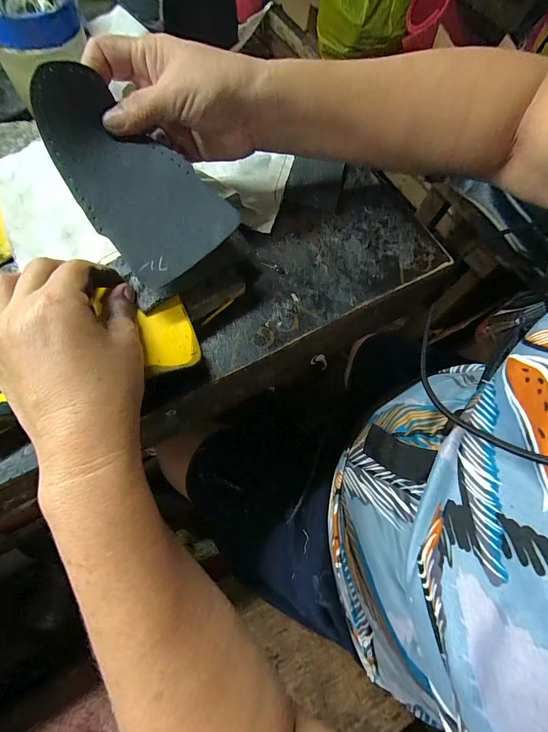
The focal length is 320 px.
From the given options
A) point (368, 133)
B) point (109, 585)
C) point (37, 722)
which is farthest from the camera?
point (37, 722)

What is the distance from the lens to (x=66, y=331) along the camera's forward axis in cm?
16.3

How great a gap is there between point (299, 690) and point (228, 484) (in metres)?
0.249

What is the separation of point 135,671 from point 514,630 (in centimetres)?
17.1

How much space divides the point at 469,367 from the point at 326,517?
0.240 m

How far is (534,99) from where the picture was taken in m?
0.231

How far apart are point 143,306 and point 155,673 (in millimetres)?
206

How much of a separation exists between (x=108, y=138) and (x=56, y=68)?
0.041 metres

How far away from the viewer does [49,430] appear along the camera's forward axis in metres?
0.161

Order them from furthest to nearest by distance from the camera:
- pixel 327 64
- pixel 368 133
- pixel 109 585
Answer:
pixel 368 133 → pixel 327 64 → pixel 109 585

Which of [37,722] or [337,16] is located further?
[337,16]

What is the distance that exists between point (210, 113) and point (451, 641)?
338mm

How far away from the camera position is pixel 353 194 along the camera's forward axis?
322 mm

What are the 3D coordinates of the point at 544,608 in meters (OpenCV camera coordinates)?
(0.116, 0.104, 0.139)

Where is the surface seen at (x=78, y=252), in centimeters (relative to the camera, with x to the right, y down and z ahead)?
(-15.1, -8.8, 25.0)

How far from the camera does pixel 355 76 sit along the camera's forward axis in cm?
23.5

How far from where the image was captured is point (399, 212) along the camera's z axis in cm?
32.1

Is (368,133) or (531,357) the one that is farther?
(368,133)

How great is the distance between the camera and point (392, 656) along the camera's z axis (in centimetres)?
27.3

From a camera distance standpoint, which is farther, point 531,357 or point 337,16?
point 337,16

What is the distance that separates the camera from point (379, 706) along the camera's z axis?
378 mm

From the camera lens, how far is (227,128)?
239 mm

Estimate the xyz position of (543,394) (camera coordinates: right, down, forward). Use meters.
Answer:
(0.157, 0.016, 0.189)
